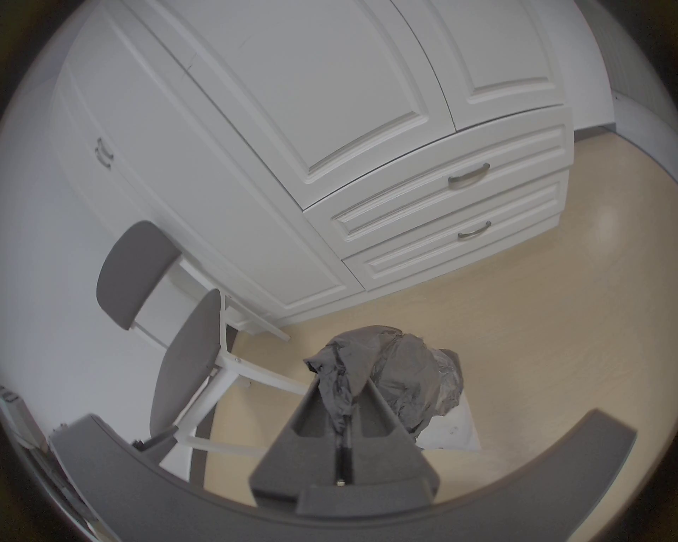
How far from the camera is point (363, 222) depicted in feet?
1.473

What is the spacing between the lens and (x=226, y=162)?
34.3 cm

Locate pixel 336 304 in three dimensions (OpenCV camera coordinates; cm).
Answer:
(-0.8, 13.3, 73.3)

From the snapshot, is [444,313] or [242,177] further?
[444,313]

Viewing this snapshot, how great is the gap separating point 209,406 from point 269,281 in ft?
1.423

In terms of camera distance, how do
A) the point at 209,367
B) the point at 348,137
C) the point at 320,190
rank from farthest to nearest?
the point at 320,190 > the point at 348,137 > the point at 209,367

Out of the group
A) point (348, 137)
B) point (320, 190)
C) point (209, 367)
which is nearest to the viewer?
point (209, 367)

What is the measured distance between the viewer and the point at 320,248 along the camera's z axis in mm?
525

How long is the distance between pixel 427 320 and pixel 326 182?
50.0 cm

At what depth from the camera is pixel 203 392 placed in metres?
0.295

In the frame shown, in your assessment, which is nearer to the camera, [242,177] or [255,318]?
[242,177]

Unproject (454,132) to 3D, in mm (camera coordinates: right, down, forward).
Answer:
(241, -290, 286)

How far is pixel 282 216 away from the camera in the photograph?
0.451 meters

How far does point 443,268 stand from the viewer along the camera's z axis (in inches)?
22.78

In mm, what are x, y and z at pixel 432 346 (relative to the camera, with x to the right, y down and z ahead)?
(280, 223, 487)

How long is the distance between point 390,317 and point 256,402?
0.706 m

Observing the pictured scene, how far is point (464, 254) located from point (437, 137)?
15.04 inches

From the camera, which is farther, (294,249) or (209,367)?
(294,249)

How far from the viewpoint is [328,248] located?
0.523m

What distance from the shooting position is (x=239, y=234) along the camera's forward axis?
0.491 m

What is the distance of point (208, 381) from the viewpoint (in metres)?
0.301

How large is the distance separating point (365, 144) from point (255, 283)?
22.72 inches

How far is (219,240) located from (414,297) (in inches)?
26.71
